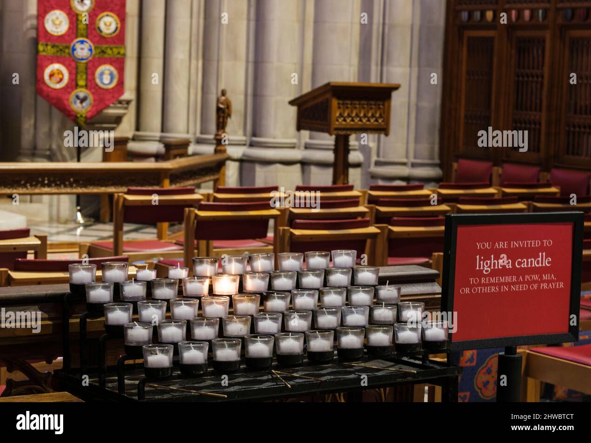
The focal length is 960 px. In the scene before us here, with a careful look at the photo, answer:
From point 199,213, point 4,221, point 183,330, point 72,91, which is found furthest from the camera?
point 72,91

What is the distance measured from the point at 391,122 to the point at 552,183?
235 cm

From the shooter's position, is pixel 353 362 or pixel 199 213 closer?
pixel 353 362

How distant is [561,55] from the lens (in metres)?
11.2

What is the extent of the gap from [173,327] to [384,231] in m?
4.00

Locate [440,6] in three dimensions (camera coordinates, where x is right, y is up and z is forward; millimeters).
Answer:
(1864, 2758, 12274)

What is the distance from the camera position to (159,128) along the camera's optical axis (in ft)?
40.3

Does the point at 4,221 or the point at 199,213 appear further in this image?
the point at 4,221

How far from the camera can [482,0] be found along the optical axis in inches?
476

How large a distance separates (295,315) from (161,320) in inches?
15.4

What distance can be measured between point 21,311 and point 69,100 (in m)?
8.59

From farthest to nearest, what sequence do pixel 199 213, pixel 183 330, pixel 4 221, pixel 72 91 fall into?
pixel 72 91
pixel 4 221
pixel 199 213
pixel 183 330

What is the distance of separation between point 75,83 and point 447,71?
187 inches

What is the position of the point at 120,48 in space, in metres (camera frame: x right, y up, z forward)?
(-2.07, 2.05, 11.29)

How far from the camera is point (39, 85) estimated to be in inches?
435

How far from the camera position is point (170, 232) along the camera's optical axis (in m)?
10.8

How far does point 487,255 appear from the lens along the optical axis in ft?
9.43

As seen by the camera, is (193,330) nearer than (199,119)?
Yes

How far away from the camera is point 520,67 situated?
11.8 metres

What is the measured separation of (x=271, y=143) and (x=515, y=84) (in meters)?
3.10

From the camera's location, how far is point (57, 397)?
107 inches

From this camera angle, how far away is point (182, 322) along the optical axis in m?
2.69

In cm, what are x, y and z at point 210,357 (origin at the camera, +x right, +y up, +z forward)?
(-25, -40, 283)
